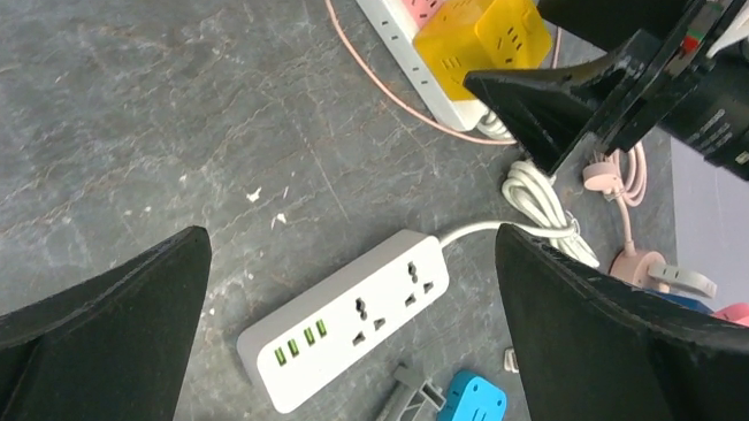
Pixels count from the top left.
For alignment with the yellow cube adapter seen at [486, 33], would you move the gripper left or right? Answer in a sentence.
Horizontally, the yellow cube adapter seen at [486, 33] is offset from the gripper to the right.

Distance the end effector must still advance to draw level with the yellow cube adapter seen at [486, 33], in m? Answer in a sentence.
Along the gripper's pointing direction, the yellow cube adapter seen at [486, 33] lies ahead of the fingertips by 0.182 m.

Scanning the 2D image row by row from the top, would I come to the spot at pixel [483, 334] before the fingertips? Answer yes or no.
No.

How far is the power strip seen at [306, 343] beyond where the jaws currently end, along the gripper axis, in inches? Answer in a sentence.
The power strip seen at [306, 343] lies ahead of the gripper tips, along the gripper axis, by 1.4 in.

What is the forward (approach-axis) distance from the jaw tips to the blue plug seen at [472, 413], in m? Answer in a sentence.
Only counting the approach direction, the blue plug seen at [472, 413] is forward of the fingertip plane by 0.030 m.

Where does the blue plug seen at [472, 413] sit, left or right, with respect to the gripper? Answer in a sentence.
For alignment with the blue plug seen at [472, 413], the direction of travel is right.

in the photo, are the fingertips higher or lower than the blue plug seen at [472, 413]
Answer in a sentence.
In the photo, the fingertips appear higher than the blue plug seen at [472, 413].

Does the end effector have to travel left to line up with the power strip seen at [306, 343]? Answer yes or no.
yes

